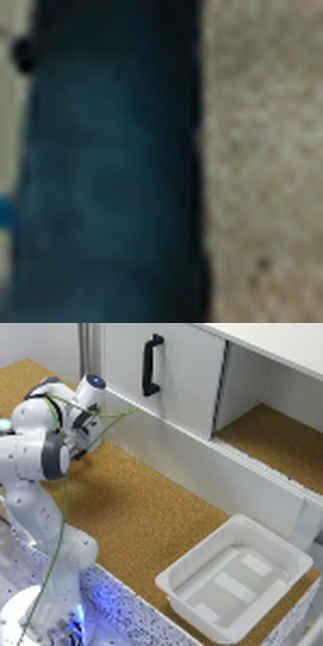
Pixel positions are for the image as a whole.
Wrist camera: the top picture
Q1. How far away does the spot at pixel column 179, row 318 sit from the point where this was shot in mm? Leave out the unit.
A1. 140

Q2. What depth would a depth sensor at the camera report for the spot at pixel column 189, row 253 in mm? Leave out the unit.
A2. 145

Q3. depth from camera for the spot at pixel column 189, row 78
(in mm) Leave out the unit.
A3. 159

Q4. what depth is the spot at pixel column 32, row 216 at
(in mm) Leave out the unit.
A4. 150

